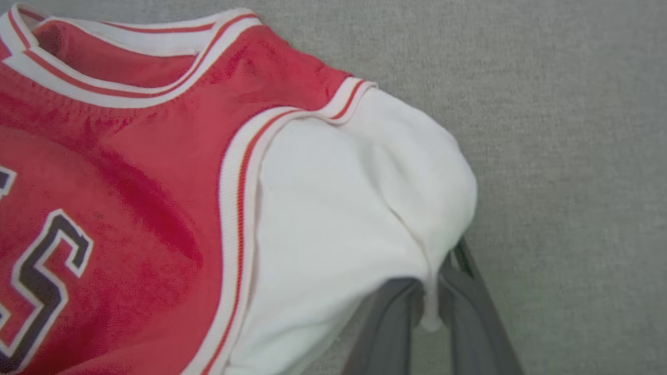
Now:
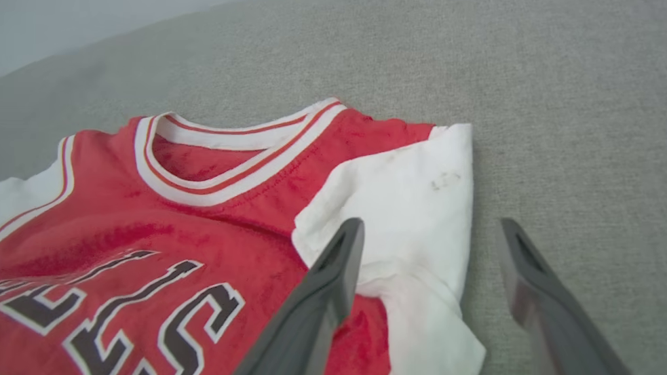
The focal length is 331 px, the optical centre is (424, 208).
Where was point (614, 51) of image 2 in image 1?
[501, 1]
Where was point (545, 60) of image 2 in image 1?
[427, 5]
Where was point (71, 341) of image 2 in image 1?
out of view
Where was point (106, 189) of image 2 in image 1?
out of view
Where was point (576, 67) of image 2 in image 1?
[459, 17]
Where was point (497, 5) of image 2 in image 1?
out of view
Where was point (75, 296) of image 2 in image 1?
out of view
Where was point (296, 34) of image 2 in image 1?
out of view
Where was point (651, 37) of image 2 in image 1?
out of view
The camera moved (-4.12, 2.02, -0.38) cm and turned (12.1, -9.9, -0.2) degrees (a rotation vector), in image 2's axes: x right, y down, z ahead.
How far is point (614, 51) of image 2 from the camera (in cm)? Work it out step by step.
Same point in image 1: (501, 1)
Lens distortion: small
Corrected for the turn = (501, 1) rotated by (-12.1, 9.9, 0.2) degrees = (554, 80)
Parallax in x = 554 - 614 = -60 px
Pixels from centre = 554 - 424 = 130 px
Depth = (focal length * move right - pixels from centre * move ahead) / parallax = (331 * (-4.12) - 130 * (-0.38)) / (-60) = (-1363.72 - (-49.4)) / (-60) = -1314.32 / (-60) = 21.9 cm
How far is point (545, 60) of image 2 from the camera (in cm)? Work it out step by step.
Same point in image 1: (427, 5)
Lens distortion: small
Corrected for the turn = (427, 5) rotated by (-12.1, 9.9, 0.2) degrees = (482, 89)
Parallax in x = 482 - 545 = -63 px
Pixels from centre = 482 - 424 = 58 px
Depth = (focal length * move right - pixels from centre * move ahead) / parallax = (331 * (-4.12) - 58 * (-0.38)) / (-63) = (-1363.72 - (-22.04)) / (-63) = -1341.68 / (-63) = 21.3 cm
